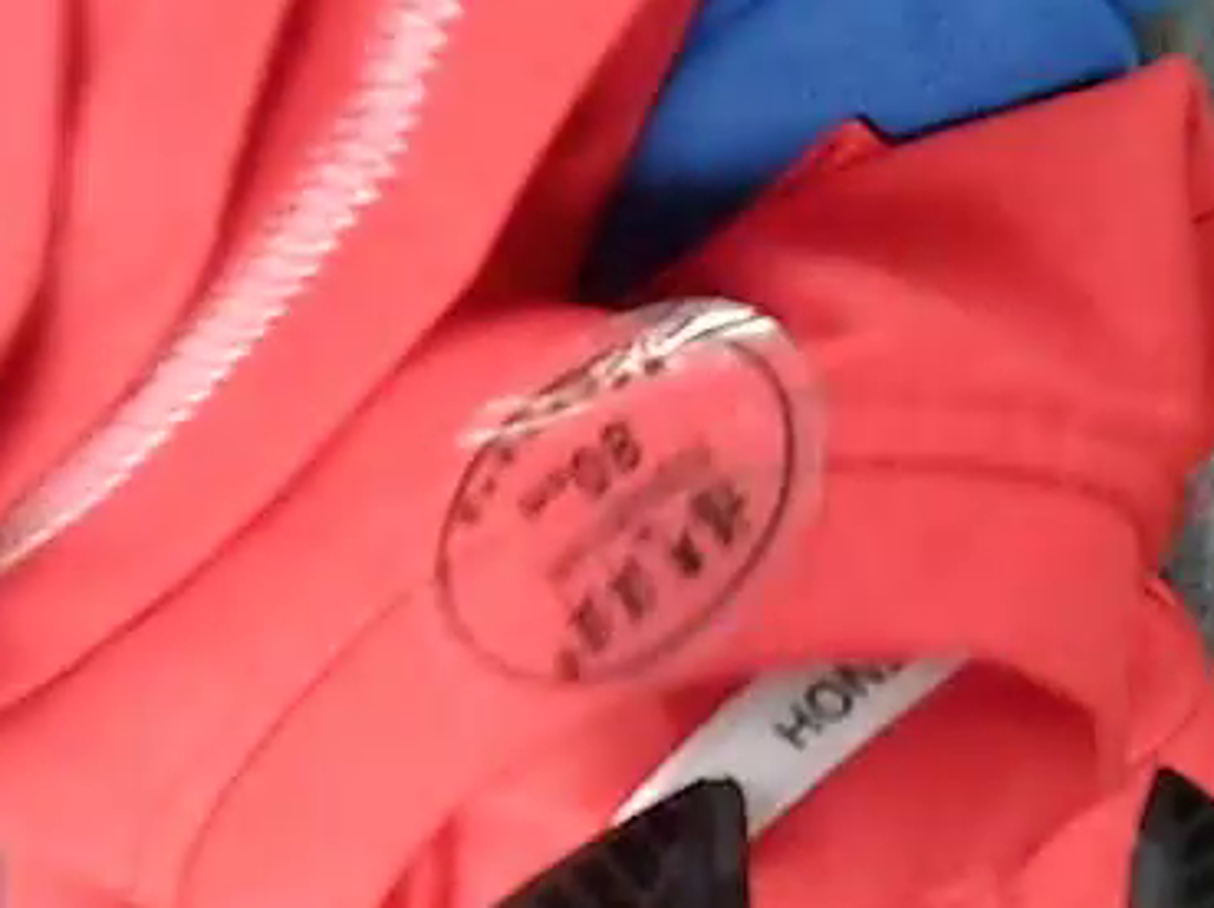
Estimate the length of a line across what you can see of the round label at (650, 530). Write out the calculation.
Actual span ~ 2.9 cm
Edge pixels: (555, 381), (713, 628)
Span in the image = sqrt((713 - 555)**2 + (628 - 381)**2) = 293 px
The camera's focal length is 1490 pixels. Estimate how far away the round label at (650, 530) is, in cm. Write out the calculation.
Depth = focal length * actual span / span in the image = 1490 * 2.9 / 293 = 14.7 cm
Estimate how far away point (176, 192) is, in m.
0.134
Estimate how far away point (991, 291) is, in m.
0.142
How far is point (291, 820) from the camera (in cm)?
15.4
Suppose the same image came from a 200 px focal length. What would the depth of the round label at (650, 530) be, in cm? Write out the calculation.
Depth = focal length * actual span / span in the image = 200 * 2.9 / 293 = 2.0 cm
